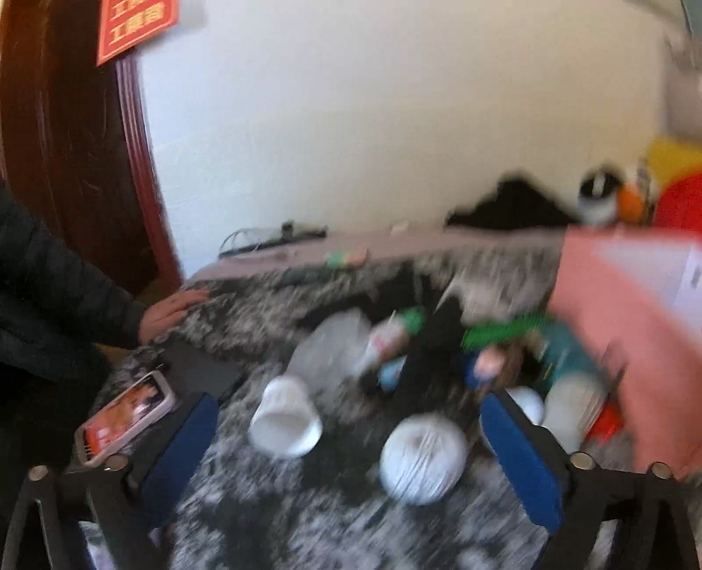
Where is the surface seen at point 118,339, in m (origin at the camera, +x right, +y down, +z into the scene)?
(-0.415, 0.081, 0.453)

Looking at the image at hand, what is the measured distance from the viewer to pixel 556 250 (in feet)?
1.735

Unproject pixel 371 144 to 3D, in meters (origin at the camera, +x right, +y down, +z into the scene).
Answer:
(0.063, -0.364, 0.692)

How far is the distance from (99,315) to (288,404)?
0.420 m

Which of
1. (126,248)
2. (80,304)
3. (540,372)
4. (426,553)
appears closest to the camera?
(426,553)

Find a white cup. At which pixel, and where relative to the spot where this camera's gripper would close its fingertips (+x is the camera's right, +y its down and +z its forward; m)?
(285, 421), offset (-0.051, 0.075, 0.119)

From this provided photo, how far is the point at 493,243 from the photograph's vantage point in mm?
590

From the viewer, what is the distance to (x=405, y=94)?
0.621 m

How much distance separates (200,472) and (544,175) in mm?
943

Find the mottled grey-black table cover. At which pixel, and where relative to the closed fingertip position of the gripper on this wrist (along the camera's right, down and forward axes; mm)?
[272, 518], offset (-59, 145, 68)

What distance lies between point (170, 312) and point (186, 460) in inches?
19.77

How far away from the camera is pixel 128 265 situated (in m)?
1.441

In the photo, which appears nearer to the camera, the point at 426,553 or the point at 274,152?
the point at 426,553

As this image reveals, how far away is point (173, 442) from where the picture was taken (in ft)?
0.240

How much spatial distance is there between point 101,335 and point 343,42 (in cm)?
81.2

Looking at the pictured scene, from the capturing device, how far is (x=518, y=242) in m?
0.583

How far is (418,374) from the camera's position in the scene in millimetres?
278

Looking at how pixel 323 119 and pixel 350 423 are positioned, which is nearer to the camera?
pixel 350 423

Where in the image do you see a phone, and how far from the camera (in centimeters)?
(125,415), 28.8 centimeters

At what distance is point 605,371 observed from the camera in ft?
0.770
